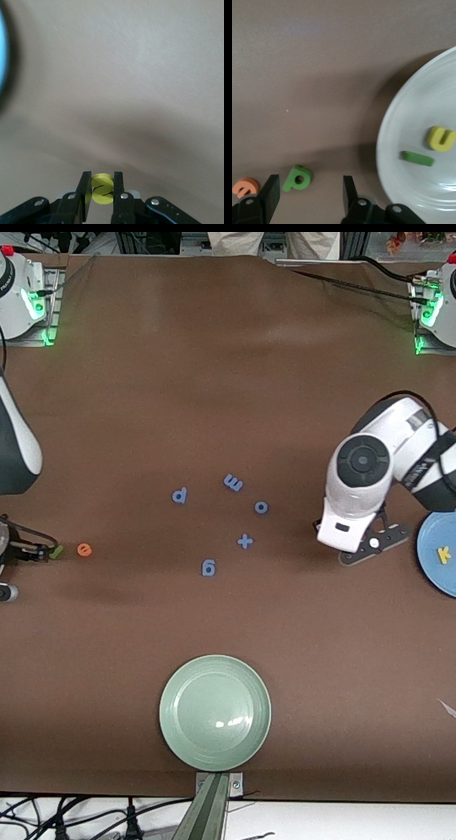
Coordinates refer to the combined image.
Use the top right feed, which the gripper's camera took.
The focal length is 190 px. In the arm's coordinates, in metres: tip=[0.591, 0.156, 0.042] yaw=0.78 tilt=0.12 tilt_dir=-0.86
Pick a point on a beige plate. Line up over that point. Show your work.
Beige plate: at (387, 145)
Spot straight below the gripper: (314, 162)
Offset right in the picture ≈ 0.076 m
Offset up in the picture ≈ 0.024 m
Picture right, in the arm's axes = (cos(yaw), sin(yaw)) = (cos(0.78), sin(0.78)) = (0.711, 0.703)
Picture up, in the arm's axes = (-sin(yaw), cos(yaw)) = (-0.703, 0.711)
Move = offset right · picture right + offset up · picture up = 0.076 · (0.711, 0.703) + 0.024 · (-0.703, 0.711) = (0.037, 0.070) m
New position = tip + move = (0.591, 0.156) + (0.037, 0.070) = (0.628, 0.226) m
Length of the move = √(0.037² + 0.070²) = 0.079 m
Already lined up (within 0.02 m)? 0.079 ≥ 0.02, so no
